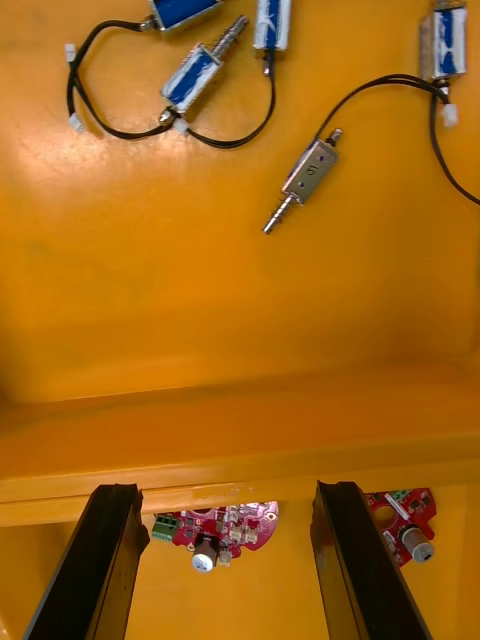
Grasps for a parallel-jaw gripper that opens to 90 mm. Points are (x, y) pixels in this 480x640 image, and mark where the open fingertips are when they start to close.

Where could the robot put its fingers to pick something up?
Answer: [[269, 160], [325, 203]]

